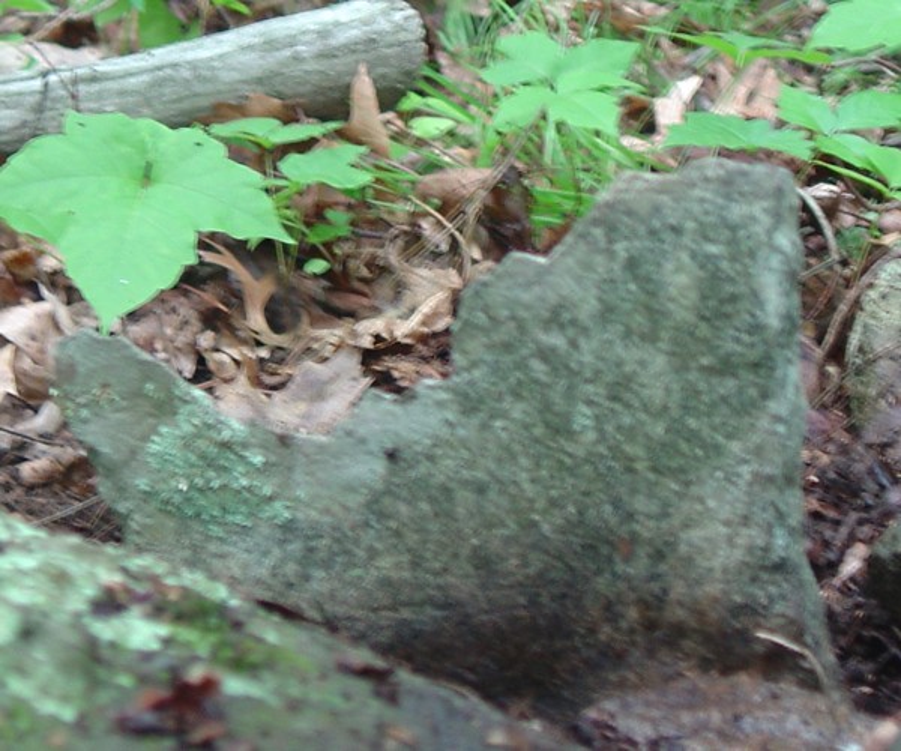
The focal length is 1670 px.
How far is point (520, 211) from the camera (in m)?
1.001
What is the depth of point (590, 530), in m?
0.668
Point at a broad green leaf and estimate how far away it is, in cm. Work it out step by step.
Location: (736, 135)
Edge pixels: (671, 128), (810, 143)
Size in pixels = √((810 − 671)² + (143 − 128)²) = 140 px
True size ≈ 7.4 cm
Distance from the camera = focal length × true size ÷ size in pixels = 1670 × 7.4 ÷ 140 = 88.3 cm
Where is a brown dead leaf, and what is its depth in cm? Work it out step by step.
Location: (299, 395)
Edge pixels: (219, 410), (371, 382)
Size in pixels = √((371 − 219)² + (410 − 382)²) = 155 px
True size ≈ 7.5 cm
Distance from the camera = focal length × true size ÷ size in pixels = 1670 × 7.5 ÷ 155 = 80.8 cm
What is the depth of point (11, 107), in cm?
100.1
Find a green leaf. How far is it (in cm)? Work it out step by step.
Location: (751, 47)
Edge pixels: (655, 30), (829, 59)
Size in pixels = √((829 − 655)² + (59 − 30)²) = 176 px
True size ≈ 10.5 cm
Distance from the camera = focal length × true size ÷ size in pixels = 1670 × 10.5 ÷ 176 = 99.6 cm
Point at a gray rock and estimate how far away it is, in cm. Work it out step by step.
Location: (526, 461)
Edge pixels: (129, 533), (802, 413)
Size in pixels = √((802 − 129)² + (533 − 413)²) = 684 px
True size ≈ 27.3 cm
Distance from the camera = focal length × true size ÷ size in pixels = 1670 × 27.3 ÷ 684 = 66.7 cm
